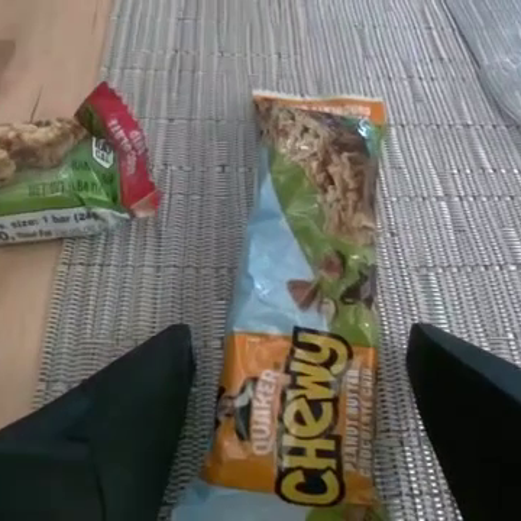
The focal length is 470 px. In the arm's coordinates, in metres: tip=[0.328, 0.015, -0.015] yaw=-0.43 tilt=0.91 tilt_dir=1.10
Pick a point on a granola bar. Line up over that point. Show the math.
Granola bar: pixel (308, 348)
Spot straight below the gripper: (301, 342)
Error right in the picture ≈ -0.001 m
Error up in the picture ≈ -0.007 m
Picture right, in the arm's axes = (cos(yaw), sin(yaw)) = (cos(-0.43), sin(-0.43)) = (0.909, -0.417)
Picture up, in the arm's axes = (-sin(yaw), cos(yaw)) = (0.417, 0.909)
Move = error right × picture right + error up × picture up = -0.001 × (0.909, -0.417) + (-0.007) × (0.417, 0.909) = (-0.004, -0.006) m
New position = tip + move = (0.328, 0.015) + (-0.004, -0.006) = (0.324, 0.009) m
Distance to move = √((-0.004)² + (-0.006)²) = 0.007 m
Lined up to begin with (within 0.02 m)? 0.007 < 0.02, so yes
